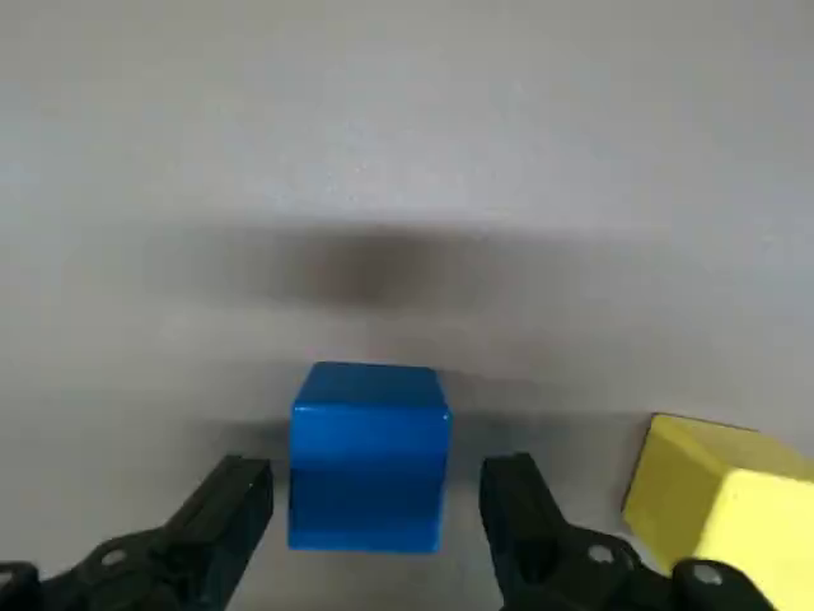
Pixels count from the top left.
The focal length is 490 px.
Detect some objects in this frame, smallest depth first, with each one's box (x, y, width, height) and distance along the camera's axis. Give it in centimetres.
1. blue cube: [289, 363, 163, 189], 15.0 cm
2. yellow cube: [623, 415, 191, 196], 15.3 cm

